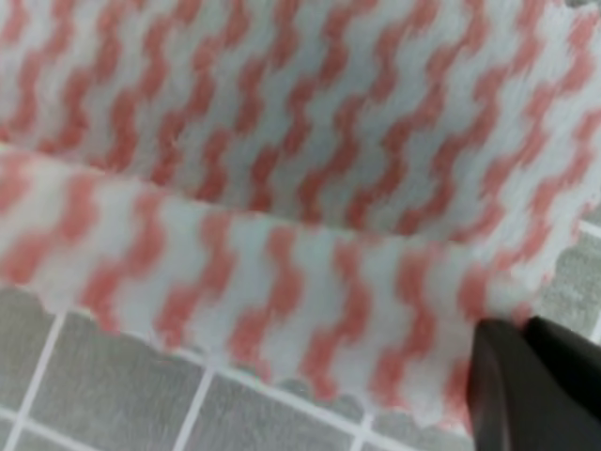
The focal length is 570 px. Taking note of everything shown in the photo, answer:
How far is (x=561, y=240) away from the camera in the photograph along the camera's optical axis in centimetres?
14.6

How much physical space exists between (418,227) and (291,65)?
0.053m

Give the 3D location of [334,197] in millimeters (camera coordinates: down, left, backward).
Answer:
(-11, -11, -148)

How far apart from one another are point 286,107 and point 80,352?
0.107 m

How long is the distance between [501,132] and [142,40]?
0.314ft

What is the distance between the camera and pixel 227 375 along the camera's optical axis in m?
0.186

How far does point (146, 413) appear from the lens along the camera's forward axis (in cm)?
18.9

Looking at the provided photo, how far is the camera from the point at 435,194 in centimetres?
14.5

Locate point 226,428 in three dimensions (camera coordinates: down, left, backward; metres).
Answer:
(0.061, 0.021, -0.187)

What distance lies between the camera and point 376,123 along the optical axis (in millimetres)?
147

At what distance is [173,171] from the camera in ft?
0.495

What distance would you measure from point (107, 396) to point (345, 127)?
0.117 meters

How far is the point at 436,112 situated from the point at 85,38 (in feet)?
0.307

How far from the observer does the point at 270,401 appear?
185 mm

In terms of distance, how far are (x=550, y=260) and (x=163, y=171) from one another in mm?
102

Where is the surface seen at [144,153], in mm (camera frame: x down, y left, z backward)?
(-23, 39, -152)

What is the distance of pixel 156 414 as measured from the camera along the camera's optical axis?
188 mm

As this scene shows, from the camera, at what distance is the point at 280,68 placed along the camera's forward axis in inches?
5.87
